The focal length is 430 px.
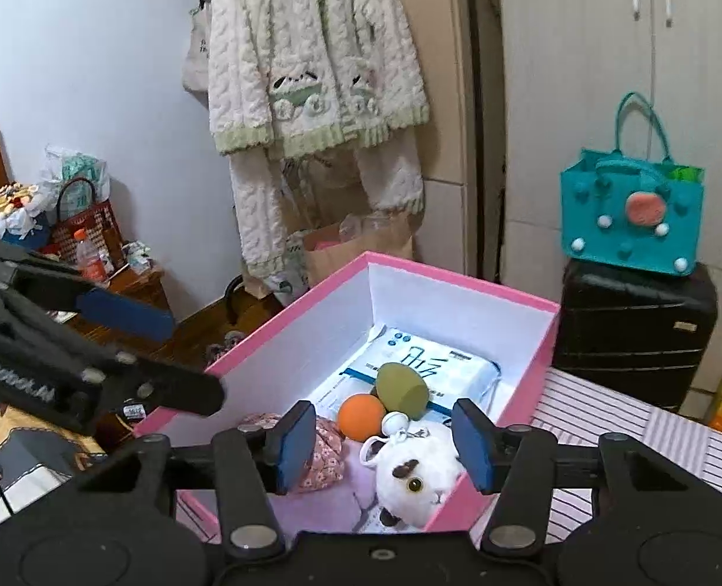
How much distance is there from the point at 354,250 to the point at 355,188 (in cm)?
33.0

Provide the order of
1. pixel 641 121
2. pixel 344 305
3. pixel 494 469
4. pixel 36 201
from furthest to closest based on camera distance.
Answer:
pixel 36 201 > pixel 641 121 > pixel 344 305 > pixel 494 469

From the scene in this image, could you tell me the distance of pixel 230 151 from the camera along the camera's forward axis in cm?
87.7

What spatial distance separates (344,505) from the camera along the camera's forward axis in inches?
11.45

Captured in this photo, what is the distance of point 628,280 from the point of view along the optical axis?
0.754 meters

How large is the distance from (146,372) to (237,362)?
203 mm

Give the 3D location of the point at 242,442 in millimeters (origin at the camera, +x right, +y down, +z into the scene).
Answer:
(-27, 33, 91)

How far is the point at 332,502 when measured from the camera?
0.950ft

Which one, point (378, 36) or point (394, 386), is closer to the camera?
point (394, 386)

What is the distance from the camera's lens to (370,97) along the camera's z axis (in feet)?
3.392

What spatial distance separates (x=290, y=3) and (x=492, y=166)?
72.3cm

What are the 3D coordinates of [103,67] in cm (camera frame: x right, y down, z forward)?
(-78.8, -69.1, 104.4)

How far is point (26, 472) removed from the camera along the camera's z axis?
593 millimetres

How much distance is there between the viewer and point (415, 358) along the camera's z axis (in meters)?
0.411

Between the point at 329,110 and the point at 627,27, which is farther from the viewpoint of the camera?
the point at 329,110

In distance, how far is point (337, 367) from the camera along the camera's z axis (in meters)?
0.451

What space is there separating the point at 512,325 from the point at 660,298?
55.7cm

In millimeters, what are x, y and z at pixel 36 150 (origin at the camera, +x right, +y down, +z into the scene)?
(-963, -433, 993)

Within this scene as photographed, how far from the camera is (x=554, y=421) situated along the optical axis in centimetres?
36.2

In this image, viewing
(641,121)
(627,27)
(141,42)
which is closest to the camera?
(627,27)

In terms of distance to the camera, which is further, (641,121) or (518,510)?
(641,121)

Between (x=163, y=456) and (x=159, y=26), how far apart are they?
1.481 metres

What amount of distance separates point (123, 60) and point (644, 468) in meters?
1.490
